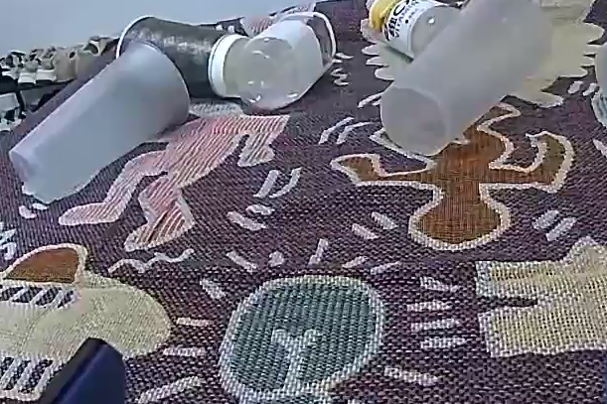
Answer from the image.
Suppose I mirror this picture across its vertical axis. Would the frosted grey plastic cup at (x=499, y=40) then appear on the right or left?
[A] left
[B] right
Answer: [A]
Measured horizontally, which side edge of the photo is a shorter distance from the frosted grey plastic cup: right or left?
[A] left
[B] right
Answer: [B]
